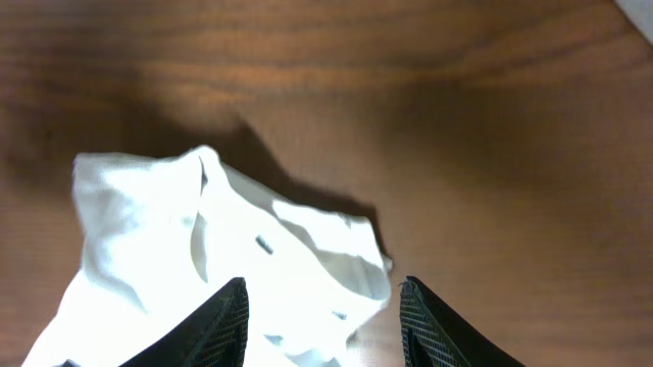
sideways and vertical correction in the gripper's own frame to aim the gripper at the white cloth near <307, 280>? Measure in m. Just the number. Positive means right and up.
(-0.010, -0.060)

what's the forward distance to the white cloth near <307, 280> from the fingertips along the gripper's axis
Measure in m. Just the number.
0.078

